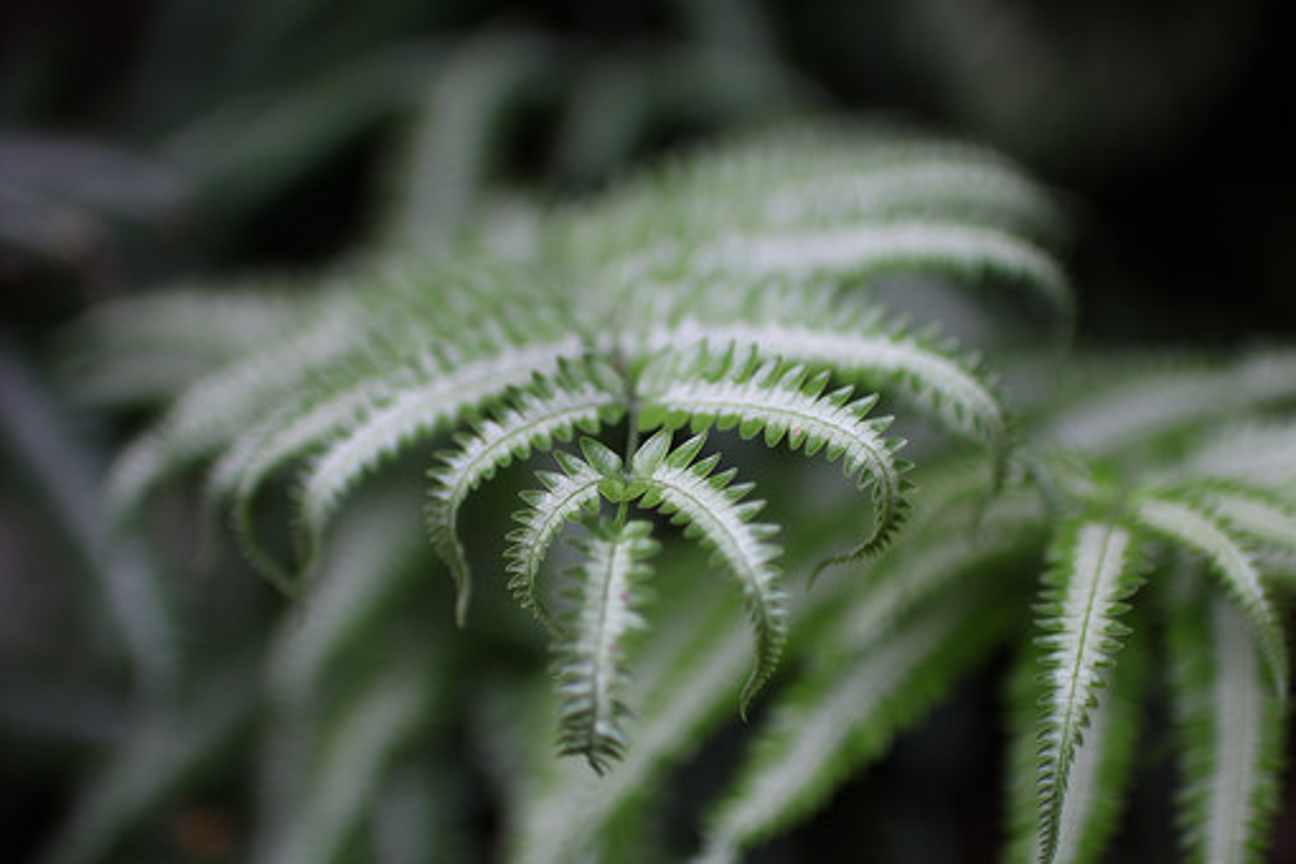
open gripper how much for the fern leaflet located at column 720, row 534? Answer: I'd estimate 14 mm.
The fern leaflet located at column 720, row 534 vs the green leaf located at column 865, row 364, which is nearer the lens? Answer: The fern leaflet is nearer.
